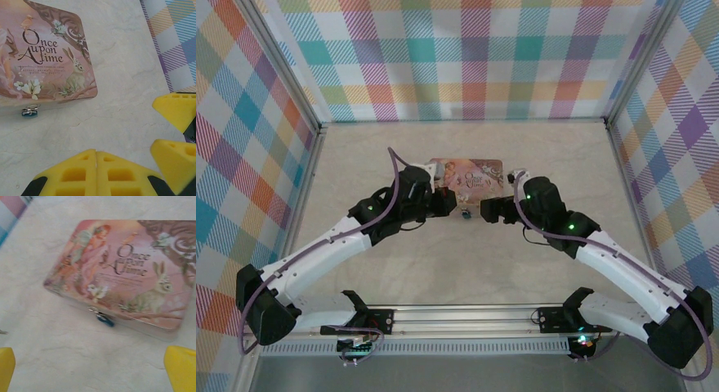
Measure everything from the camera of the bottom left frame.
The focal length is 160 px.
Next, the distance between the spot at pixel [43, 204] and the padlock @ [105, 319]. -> 23.5 inches
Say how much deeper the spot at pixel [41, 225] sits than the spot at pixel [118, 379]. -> 11.8 inches
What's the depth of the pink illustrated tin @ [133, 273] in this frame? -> 9.9 inches
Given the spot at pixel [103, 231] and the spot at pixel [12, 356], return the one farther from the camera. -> The spot at pixel [103, 231]
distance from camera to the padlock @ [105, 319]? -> 11.1 inches
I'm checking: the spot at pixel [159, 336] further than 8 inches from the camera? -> Yes
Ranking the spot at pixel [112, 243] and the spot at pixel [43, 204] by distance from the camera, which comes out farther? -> The spot at pixel [43, 204]
